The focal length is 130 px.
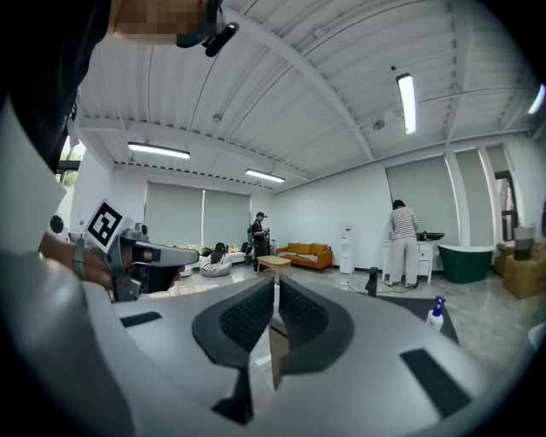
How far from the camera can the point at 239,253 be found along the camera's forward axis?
4193mm

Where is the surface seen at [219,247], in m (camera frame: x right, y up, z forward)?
(-1.877, -1.030, 3.923)

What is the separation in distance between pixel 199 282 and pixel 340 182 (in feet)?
14.39

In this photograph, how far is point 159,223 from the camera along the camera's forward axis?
2.97m

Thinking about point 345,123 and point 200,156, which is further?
point 200,156

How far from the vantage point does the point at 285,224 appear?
4755 millimetres

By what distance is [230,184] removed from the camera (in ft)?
14.04

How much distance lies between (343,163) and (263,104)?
255.4cm

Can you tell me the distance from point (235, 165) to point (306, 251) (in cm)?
318.6

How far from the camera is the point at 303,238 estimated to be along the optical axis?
4118 mm

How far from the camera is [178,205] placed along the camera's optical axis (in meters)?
3.36

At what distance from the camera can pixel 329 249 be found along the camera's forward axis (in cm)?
338.8

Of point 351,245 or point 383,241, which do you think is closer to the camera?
point 383,241

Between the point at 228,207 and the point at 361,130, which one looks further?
the point at 228,207

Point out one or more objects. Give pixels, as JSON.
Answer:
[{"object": "green tub", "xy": [465, 262]}, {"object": "bottle", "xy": [437, 312]}]

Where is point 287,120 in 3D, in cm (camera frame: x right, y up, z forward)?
(16.9, 154.4, 180.2)

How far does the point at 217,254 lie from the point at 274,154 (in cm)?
318.1

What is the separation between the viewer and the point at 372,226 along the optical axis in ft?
8.67
